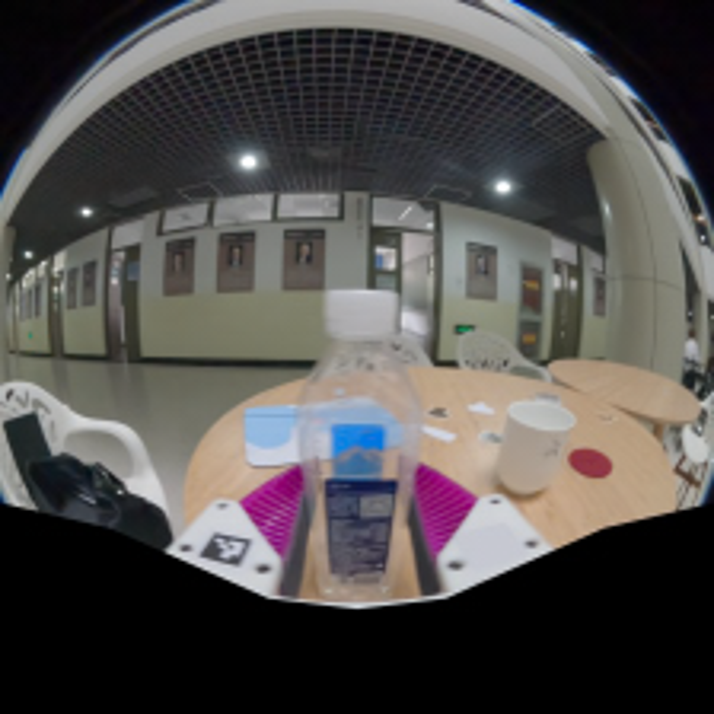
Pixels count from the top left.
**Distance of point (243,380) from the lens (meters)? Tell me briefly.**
Point (243,380) sits about 3.41 m away.

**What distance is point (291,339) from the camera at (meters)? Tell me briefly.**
Point (291,339) sits about 4.05 m away.

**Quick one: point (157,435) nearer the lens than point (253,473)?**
no

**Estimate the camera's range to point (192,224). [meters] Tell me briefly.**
Somewhere near 3.44 m.

